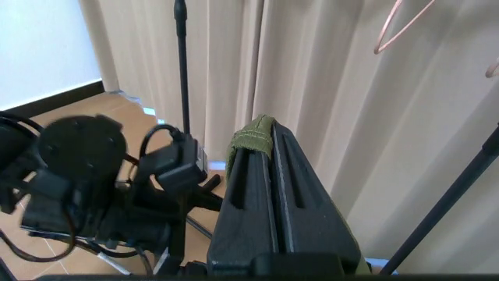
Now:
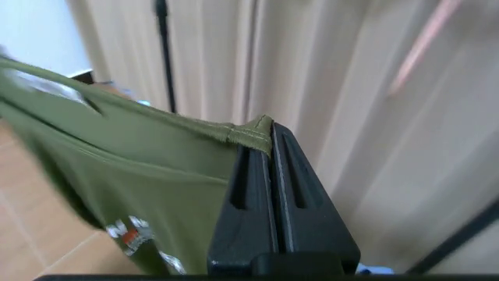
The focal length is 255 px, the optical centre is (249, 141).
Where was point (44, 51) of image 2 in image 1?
[56, 62]
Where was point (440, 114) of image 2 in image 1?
[426, 107]
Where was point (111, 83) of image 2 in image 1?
[119, 92]
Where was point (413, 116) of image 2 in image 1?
[403, 110]
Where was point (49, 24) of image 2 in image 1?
[62, 37]
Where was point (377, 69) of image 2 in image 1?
[369, 69]
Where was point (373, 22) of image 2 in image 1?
[364, 27]
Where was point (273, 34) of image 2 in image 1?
[276, 40]
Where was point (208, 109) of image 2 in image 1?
[212, 113]
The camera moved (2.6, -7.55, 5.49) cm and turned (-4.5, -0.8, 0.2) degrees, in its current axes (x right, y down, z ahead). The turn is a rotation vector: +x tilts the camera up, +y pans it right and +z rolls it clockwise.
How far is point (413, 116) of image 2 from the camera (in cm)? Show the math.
Match in image 1: (403, 110)
Lens distortion: small
With the camera's turn undone = (403, 110) rotated by (4.5, 0.8, -0.2) degrees = (410, 89)
Parallax in y = 89 - 116 = -27 px
Pixels from centre = 89 - 141 = -52 px
Depth = (focal length * move down - pixels from centre * move ahead) / parallax = (255 * (-7.55) - (-52) * 5.49) / (-27) = (-1925.25 - (-285.48)) / (-27) = -1639.77 / (-27) = 60.7 cm
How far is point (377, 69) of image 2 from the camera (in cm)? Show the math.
Match in image 1: (369, 69)
Lens distortion: small
With the camera's turn undone = (369, 69) rotated by (4.5, 0.8, -0.2) degrees = (376, 46)
Parallax in y = 46 - 69 = -23 px
Pixels from centre = 46 - 141 = -95 px
Depth = (focal length * move down - pixels from centre * move ahead) / parallax = (255 * (-7.55) - (-95) * 5.49) / (-23) = (-1925.25 - (-521.55)) / (-23) = -1403.7 / (-23) = 61.0 cm
